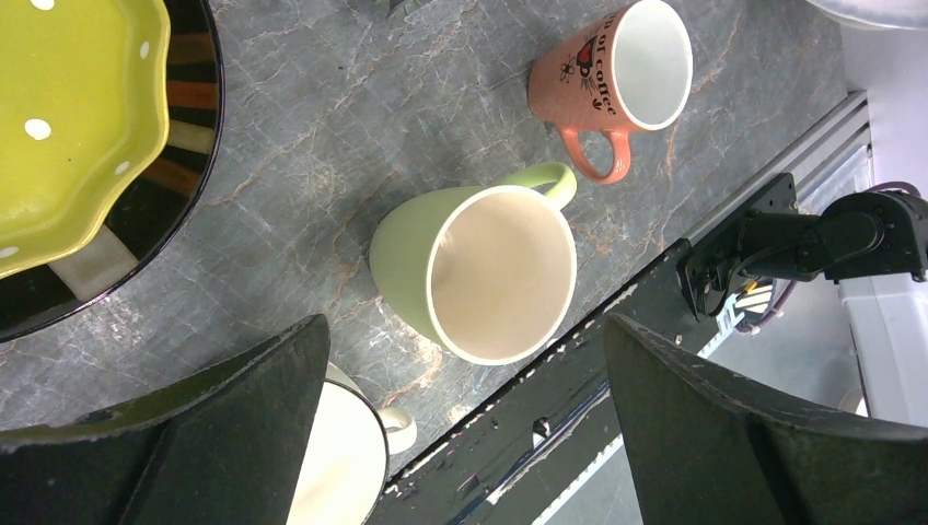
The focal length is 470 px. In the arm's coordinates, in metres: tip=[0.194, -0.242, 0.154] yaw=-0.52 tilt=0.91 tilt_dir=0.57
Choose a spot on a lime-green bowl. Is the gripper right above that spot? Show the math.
Lime-green bowl: pixel (82, 46)
Spot straight below the gripper: (340, 273)
Gap right in the image: about -0.106 m
Gap up in the image: about 0.101 m
Image right, in the arm's axes = (cos(yaw), sin(yaw)) = (cos(-0.52), sin(-0.52)) = (0.868, -0.497)
Image up, in the arm's axes = (-sin(yaw), cos(yaw)) = (0.497, 0.868)
Move = gap right * image right + gap up * image up = -0.106 * (0.868, -0.497) + 0.101 * (0.497, 0.868) = (-0.042, 0.140) m
Goal = tip + move = (0.194, -0.242) + (-0.042, 0.140) = (0.152, -0.102) m
Length of the move = sqrt((-0.042)^2 + 0.140^2) = 0.146 m
Lined up (within 0.02 m)? 0.146 >= 0.02, so no
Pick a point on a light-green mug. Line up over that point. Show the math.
Light-green mug: pixel (472, 245)
Spot straight below the gripper: (340, 273)
Gap right in the image: about 0.073 m
Gap up in the image: about 0.014 m
Image right, in the arm's axes = (cos(yaw), sin(yaw)) = (cos(-0.52), sin(-0.52)) = (0.868, -0.497)
Image up, in the arm's axes = (-sin(yaw), cos(yaw)) = (0.497, 0.868)
Move = gap right * image right + gap up * image up = 0.073 * (0.868, -0.497) + 0.014 * (0.497, 0.868) = (0.070, -0.024) m
Goal = tip + move = (0.194, -0.242) + (0.070, -0.024) = (0.264, -0.266) m
Length of the move = sqrt(0.070^2 + (-0.024)^2) = 0.074 m
Lined up already (within 0.02 m)? 0.074 >= 0.02, so no
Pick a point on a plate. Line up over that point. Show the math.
Plate: pixel (46, 292)
Spot straight below the gripper: (340, 273)
Gap right in the image: about -0.126 m
Gap up in the image: about 0.003 m
Image right, in the arm's axes = (cos(yaw), sin(yaw)) = (cos(-0.52), sin(-0.52)) = (0.868, -0.497)
Image up, in the arm's axes = (-sin(yaw), cos(yaw)) = (0.497, 0.868)
Move = gap right * image right + gap up * image up = -0.126 * (0.868, -0.497) + 0.003 * (0.497, 0.868) = (-0.108, 0.065) m
Goal = tip + move = (0.194, -0.242) + (-0.108, 0.065) = (0.086, -0.177) m
Length of the move = sqrt((-0.108)^2 + 0.065^2) = 0.126 m
Lined up already (within 0.02 m)? 0.126 >= 0.02, so no
